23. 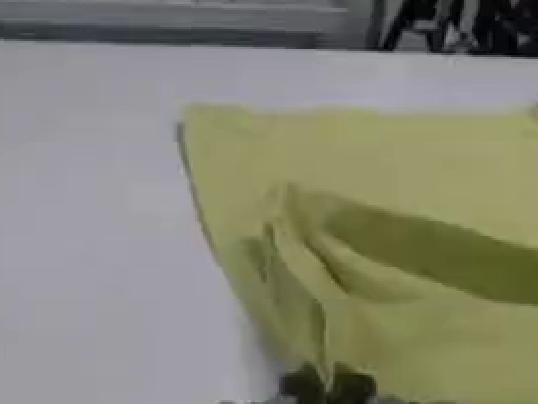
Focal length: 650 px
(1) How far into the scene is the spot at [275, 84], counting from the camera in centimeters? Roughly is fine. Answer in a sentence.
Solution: The camera is separated from the spot at [275, 84] by 52 centimetres.
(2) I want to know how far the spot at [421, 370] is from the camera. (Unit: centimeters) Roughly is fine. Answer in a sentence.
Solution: In this image, the depth of the spot at [421, 370] is roughly 22 centimetres.
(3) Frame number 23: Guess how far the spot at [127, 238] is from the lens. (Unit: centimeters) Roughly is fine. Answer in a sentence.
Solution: The spot at [127, 238] has a depth from the camera of 31 centimetres.
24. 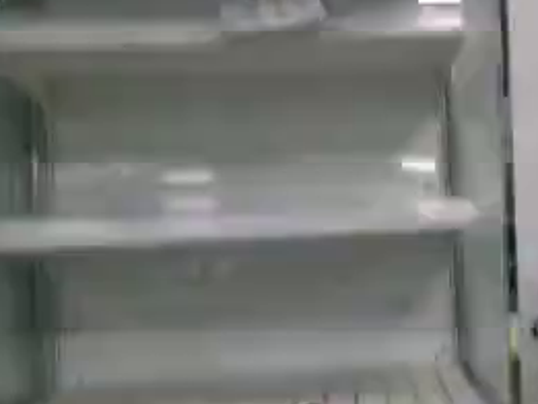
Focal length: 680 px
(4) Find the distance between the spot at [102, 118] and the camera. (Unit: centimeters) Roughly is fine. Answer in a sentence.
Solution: The distance between the lens and the spot at [102, 118] is 165 centimetres.
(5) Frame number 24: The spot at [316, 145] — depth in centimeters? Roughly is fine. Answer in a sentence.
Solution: The spot at [316, 145] sits 161 centimetres from the camera.
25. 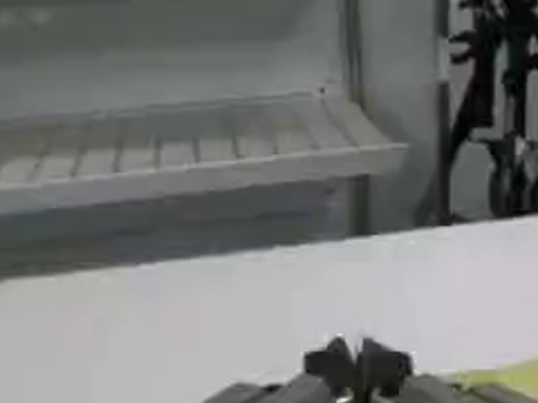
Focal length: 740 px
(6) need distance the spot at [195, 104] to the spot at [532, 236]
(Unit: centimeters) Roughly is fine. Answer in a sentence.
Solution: The segment joining the spot at [195, 104] and the spot at [532, 236] has a length of 90 centimetres.
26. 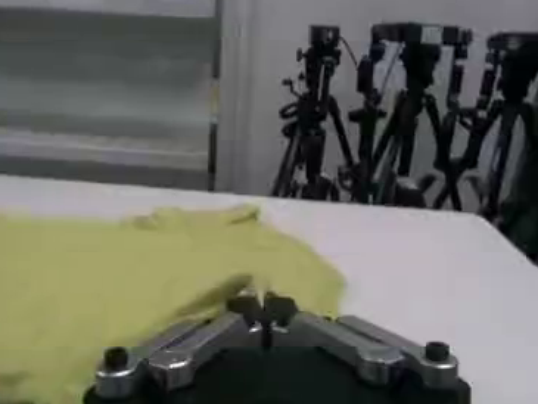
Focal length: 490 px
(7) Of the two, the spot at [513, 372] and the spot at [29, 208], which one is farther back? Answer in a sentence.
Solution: Checking the spot at [513, 372] against the spot at [29, 208], the farther from the camera turns out to be the spot at [29, 208].
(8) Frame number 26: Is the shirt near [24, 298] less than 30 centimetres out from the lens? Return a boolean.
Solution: false
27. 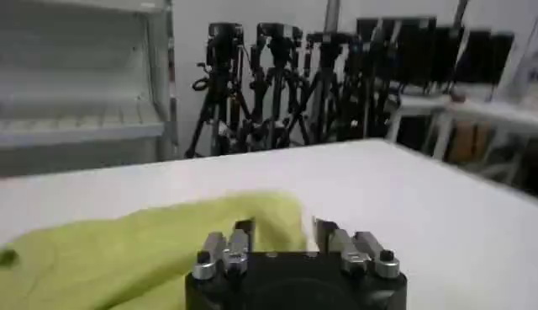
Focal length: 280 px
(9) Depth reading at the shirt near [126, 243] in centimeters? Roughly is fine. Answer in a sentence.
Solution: Seen from the camera, the shirt near [126, 243] lies at a depth of 27 centimetres.
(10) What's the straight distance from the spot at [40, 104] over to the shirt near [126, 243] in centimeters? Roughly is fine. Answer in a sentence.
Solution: The estimated distance from the shirt near [126, 243] to the spot at [40, 104] is 107 centimetres.
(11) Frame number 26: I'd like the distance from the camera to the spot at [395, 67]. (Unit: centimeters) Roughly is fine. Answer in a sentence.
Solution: The estimated depth of the spot at [395, 67] from the camera is 138 centimetres.
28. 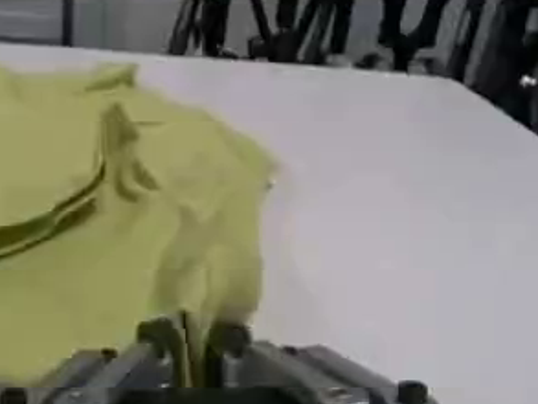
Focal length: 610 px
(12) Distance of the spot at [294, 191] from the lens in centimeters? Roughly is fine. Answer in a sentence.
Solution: The spot at [294, 191] lies at roughly 38 centimetres from the camera.
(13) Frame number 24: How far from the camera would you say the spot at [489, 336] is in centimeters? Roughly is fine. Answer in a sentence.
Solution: The image puts the spot at [489, 336] at a depth of 117 centimetres.
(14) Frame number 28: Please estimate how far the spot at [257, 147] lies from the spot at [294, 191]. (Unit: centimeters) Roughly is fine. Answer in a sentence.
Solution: Measured in 3D, the distance from the spot at [257, 147] to the spot at [294, 191] is 6 centimetres.
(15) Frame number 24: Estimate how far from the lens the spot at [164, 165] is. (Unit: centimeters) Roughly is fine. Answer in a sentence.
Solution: The z-distance from the camera to the spot at [164, 165] is 163 centimetres.
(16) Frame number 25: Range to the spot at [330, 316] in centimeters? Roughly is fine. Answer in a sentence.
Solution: The spot at [330, 316] appears at a camera distance of 49 centimetres.
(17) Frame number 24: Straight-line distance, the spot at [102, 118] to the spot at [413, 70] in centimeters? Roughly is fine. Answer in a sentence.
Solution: The segment joining the spot at [102, 118] and the spot at [413, 70] has a length of 70 centimetres.
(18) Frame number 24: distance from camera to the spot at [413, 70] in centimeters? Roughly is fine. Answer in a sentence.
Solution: The spot at [413, 70] sits 151 centimetres from the camera.
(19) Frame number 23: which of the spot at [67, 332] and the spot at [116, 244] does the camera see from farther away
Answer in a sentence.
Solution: Of the two, the spot at [67, 332] and the spot at [116, 244], the farther is the spot at [116, 244].
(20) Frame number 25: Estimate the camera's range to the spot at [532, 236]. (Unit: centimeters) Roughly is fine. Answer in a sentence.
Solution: The distance between the camera and the spot at [532, 236] comes out to 59 centimetres.
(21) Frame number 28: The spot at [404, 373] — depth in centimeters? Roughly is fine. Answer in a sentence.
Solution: The spot at [404, 373] appears at a camera distance of 25 centimetres.
